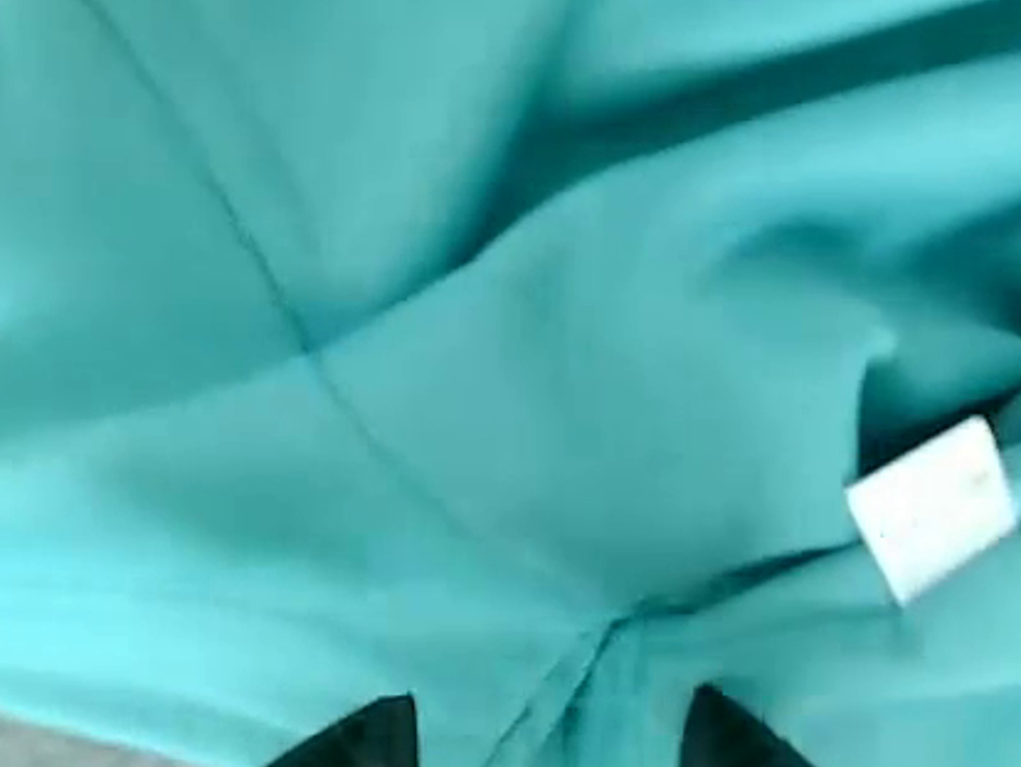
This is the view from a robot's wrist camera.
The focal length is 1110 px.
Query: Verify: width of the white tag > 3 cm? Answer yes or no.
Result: No.
